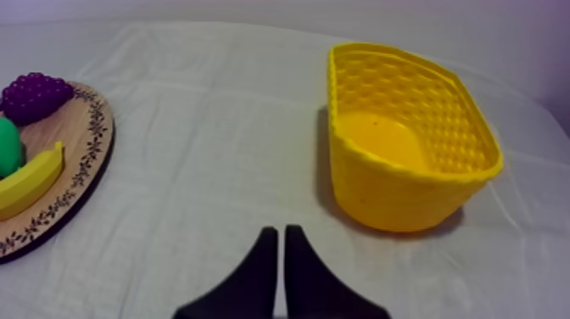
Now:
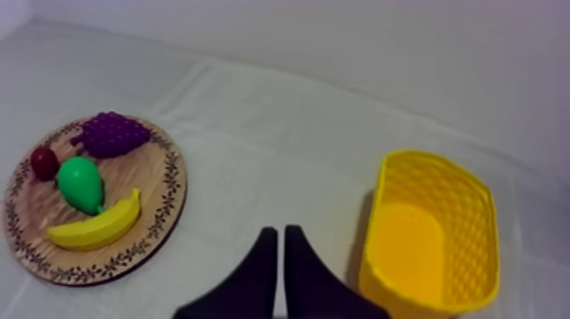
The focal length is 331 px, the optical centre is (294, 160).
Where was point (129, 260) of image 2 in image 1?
[52, 217]
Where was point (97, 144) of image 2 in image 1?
[17, 108]
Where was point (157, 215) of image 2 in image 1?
[82, 163]
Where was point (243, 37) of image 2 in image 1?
out of view
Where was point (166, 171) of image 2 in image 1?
[91, 120]
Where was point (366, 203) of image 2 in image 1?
[320, 118]
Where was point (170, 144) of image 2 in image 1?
[94, 95]
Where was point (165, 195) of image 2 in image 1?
[91, 141]
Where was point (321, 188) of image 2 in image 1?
[267, 110]
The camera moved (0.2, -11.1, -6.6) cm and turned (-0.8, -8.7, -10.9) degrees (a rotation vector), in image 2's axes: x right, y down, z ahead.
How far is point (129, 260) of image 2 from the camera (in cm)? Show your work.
Match in image 1: (52, 217)
Lens distortion: too large to triangulate
Depth ≈ 34.8 cm
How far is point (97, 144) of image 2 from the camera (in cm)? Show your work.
Match in image 1: (17, 108)
Lens distortion: too large to triangulate
Depth ≈ 42.7 cm
